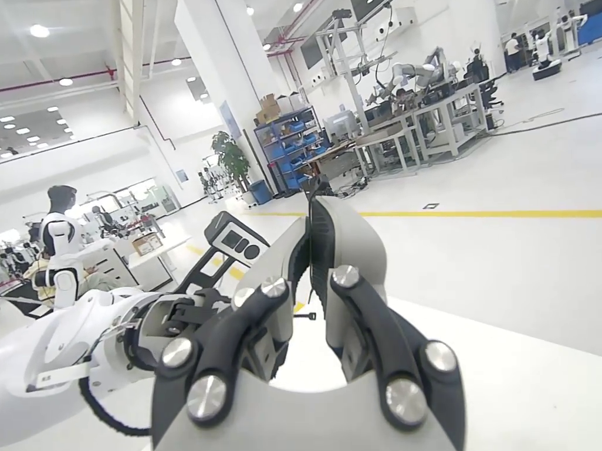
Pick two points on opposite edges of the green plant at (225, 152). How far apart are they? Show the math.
Real size: about 112.2 cm
Endpoints: (213, 137), (247, 178)
Size in the image = sqrt((247 - 213)^2 + (178 - 137)^2) = 53 px
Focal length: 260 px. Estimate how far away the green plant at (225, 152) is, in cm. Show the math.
Distance from the camera = focal length * real size / size in the image = 260 * 112.2 / 53 = 550.4 cm
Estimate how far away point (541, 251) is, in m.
1.52
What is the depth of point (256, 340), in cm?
7.6
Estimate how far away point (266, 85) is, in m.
5.36
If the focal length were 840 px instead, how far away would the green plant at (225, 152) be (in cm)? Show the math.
Distance from the camera = focal length * real size / size in the image = 840 * 112.2 / 53 = 1778.3 cm
